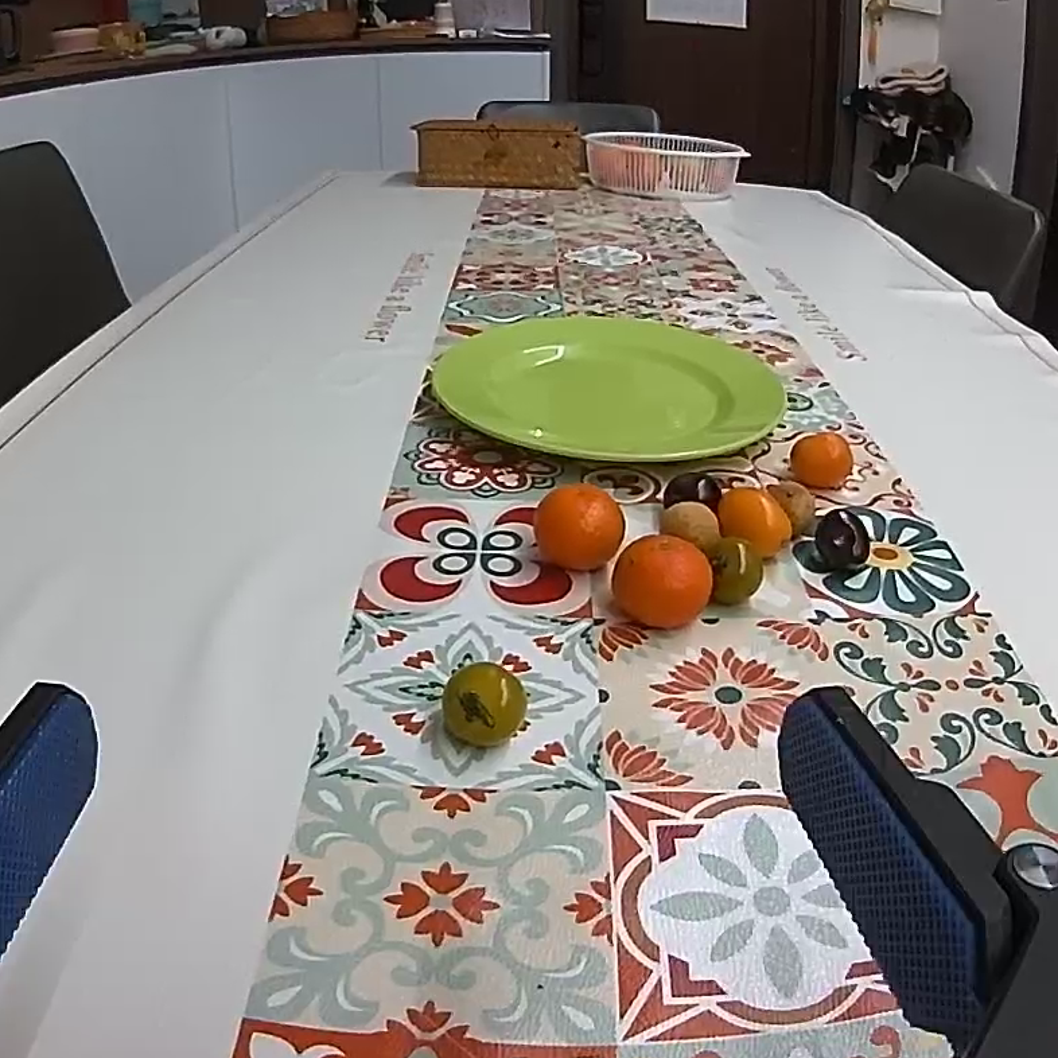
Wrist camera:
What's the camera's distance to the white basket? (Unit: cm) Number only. 118.9
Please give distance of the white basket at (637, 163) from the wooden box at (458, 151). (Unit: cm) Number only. 27.9
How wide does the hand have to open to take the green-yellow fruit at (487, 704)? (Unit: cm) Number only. 2.9
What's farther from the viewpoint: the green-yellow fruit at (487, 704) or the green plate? green plate
